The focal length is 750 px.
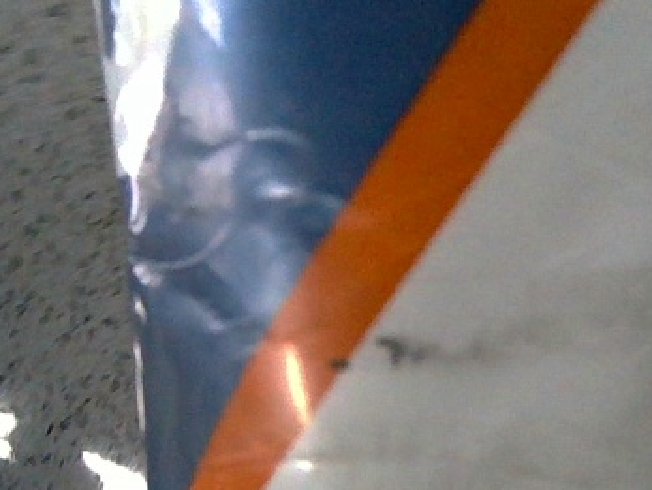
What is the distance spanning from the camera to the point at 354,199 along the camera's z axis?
0.236 feet

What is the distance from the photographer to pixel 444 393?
67mm

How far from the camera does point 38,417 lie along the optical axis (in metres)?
0.174

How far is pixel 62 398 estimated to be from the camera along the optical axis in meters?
0.172

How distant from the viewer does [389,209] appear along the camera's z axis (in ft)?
0.234

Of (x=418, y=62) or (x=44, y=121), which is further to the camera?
(x=44, y=121)

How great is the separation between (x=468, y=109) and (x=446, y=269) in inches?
0.63

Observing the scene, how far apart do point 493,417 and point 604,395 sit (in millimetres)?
11

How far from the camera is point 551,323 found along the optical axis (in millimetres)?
69

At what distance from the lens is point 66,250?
0.173 m

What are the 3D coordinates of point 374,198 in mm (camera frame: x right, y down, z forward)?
(5, -4, 72)

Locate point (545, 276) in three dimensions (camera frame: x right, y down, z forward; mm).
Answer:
(21, 3, 70)

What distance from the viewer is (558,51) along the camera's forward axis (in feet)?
0.243

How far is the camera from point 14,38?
0.589 feet

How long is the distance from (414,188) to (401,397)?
0.020 metres

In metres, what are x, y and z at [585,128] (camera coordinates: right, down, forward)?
(0.026, -0.012, 0.074)

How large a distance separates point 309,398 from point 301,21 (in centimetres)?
3.6

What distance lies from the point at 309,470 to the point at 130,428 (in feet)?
0.354

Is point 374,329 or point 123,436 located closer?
point 374,329

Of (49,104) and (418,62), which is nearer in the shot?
(418,62)
